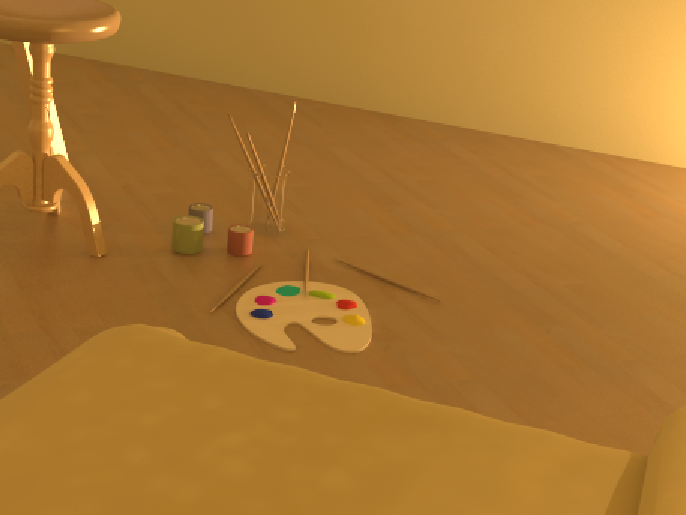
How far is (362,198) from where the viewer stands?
11.9 feet

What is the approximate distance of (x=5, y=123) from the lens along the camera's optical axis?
402 cm

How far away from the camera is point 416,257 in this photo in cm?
325

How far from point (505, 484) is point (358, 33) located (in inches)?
127

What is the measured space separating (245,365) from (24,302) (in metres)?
1.29

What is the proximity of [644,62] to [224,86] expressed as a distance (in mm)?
1459

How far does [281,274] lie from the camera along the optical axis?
3072mm

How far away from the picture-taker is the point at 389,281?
10.1ft

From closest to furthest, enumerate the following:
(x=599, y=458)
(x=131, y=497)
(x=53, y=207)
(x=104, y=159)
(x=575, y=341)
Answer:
(x=131, y=497) < (x=599, y=458) < (x=575, y=341) < (x=53, y=207) < (x=104, y=159)

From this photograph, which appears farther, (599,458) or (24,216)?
(24,216)

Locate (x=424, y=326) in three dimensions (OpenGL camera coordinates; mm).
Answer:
(174, -148, -2862)

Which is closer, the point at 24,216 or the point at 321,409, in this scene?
the point at 321,409

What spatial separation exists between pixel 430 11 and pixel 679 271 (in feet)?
4.76

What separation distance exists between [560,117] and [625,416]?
1.94m

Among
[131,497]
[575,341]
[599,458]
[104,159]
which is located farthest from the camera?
[104,159]

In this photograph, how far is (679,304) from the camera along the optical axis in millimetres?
3118

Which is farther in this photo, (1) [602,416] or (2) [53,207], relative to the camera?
(2) [53,207]

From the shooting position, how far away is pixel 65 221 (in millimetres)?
3272

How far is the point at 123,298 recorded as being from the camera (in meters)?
2.86

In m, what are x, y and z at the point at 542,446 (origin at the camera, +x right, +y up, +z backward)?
(0.22, -0.21, -1.49)

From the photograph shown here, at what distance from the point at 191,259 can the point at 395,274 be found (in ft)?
1.58

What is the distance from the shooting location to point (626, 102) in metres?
4.23

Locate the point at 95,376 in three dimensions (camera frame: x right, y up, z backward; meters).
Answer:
(-0.29, -0.14, -1.57)
